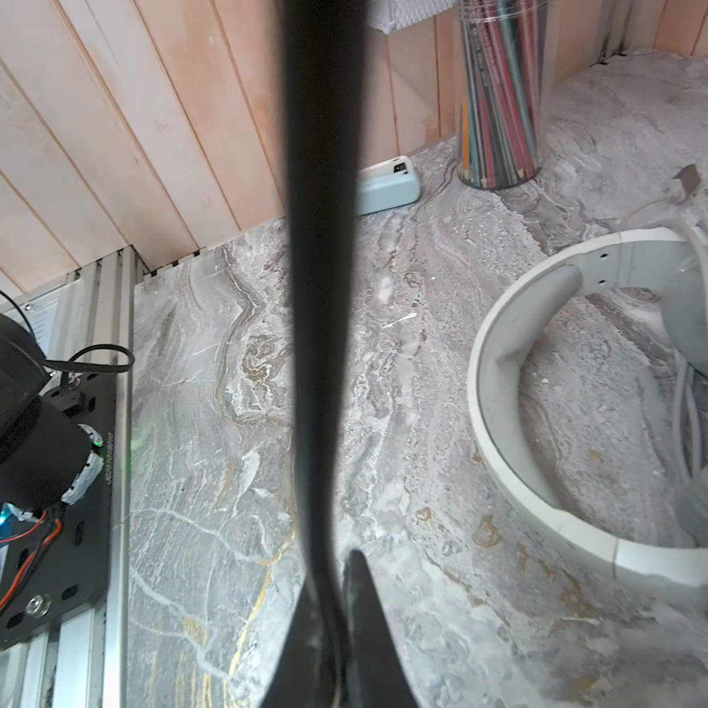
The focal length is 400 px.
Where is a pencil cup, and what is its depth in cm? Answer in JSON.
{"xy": [501, 35], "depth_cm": 31.4}
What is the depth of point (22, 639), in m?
0.237
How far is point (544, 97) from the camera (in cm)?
35.8
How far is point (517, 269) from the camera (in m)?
0.324
